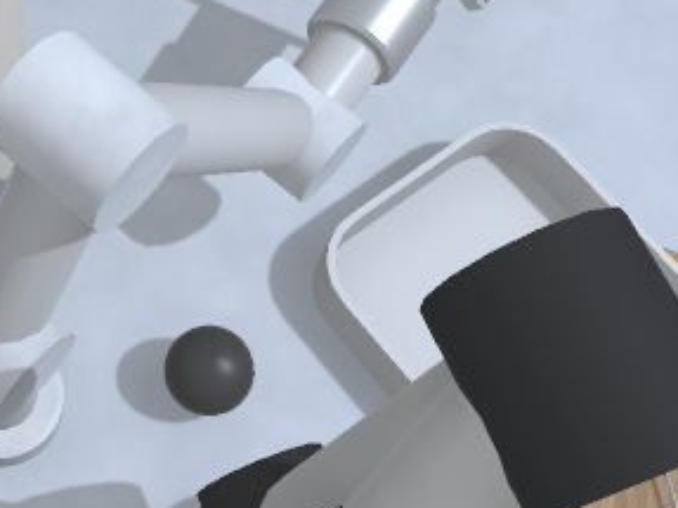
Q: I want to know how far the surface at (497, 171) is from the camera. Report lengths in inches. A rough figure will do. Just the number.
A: 37
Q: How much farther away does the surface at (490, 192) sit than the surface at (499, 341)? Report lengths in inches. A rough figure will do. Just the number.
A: 21
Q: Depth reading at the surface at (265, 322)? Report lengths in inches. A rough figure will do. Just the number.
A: 34
